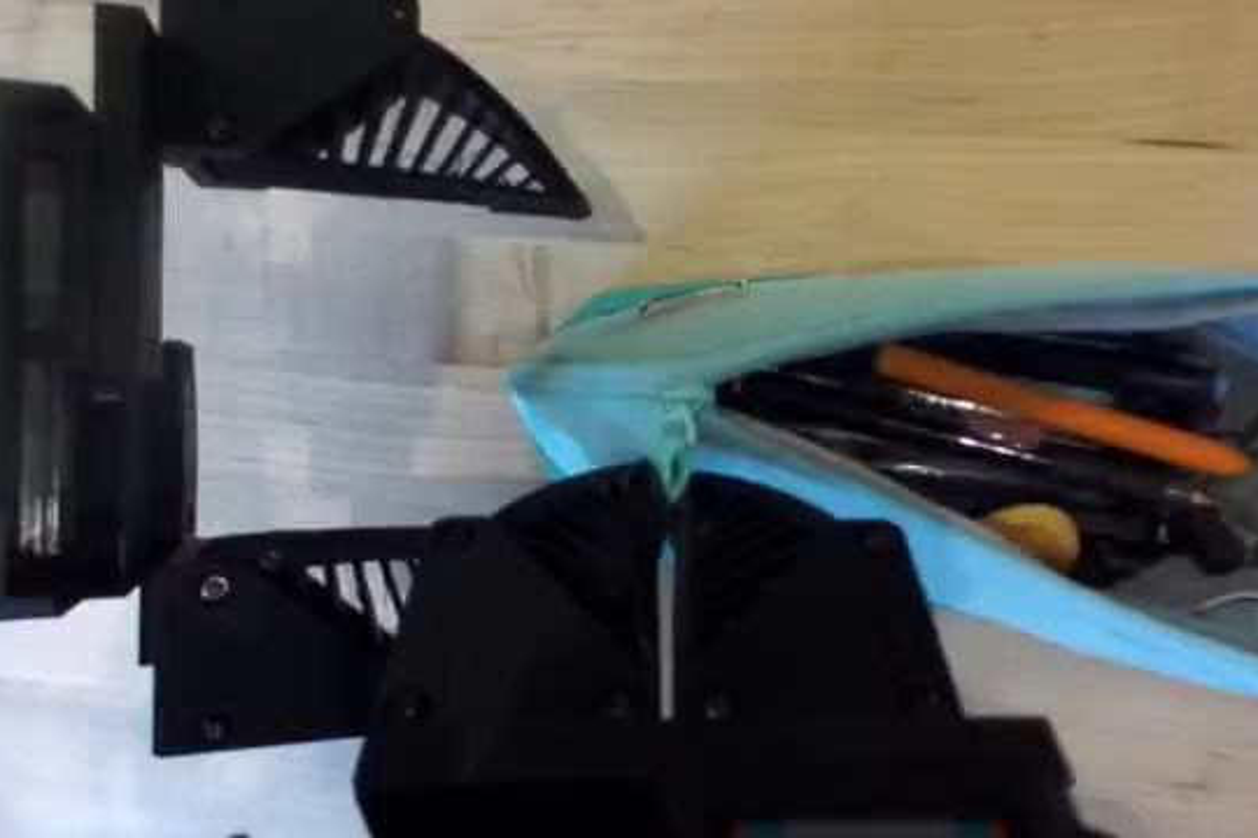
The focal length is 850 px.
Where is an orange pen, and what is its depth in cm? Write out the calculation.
Pixel: (1068, 413)
Opposite edges: (880, 359), (1249, 467)
Apparent size = √((1249 − 880)² + (467 − 359)²) = 384 px
Actual size ≈ 11.0 cm
Distance = focal length × actual size / apparent size = 850 × 11.0 / 384 = 24.3 cm
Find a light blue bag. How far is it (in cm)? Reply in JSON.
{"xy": [672, 327], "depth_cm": 22.7}
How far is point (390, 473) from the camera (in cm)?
31.6
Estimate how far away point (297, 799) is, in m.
0.32
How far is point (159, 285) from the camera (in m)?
0.18
